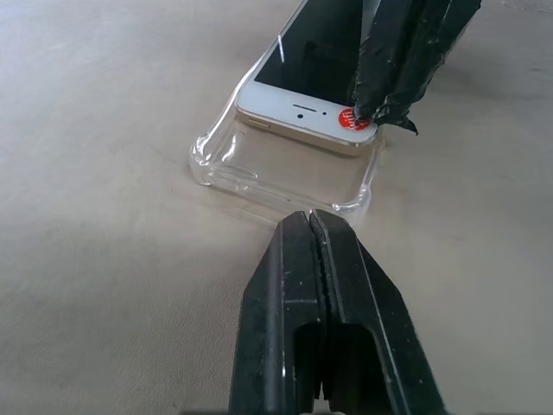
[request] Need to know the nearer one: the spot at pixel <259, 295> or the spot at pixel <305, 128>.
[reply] spot at pixel <259, 295>
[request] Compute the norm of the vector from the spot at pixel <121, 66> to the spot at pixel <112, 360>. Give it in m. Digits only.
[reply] 0.126
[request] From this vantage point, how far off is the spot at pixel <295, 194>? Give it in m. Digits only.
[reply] 0.110
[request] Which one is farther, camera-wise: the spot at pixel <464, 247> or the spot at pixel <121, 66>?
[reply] spot at pixel <121, 66>
